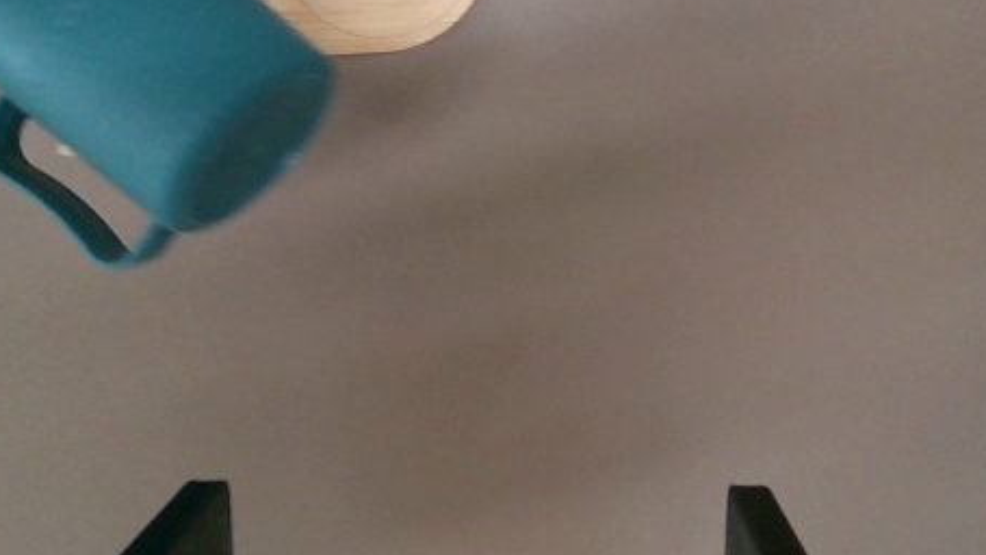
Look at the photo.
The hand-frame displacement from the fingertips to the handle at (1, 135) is 7.6 inches left, 2.6 inches up and 6.2 inches forward.
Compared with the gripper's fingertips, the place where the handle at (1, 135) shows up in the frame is higher.
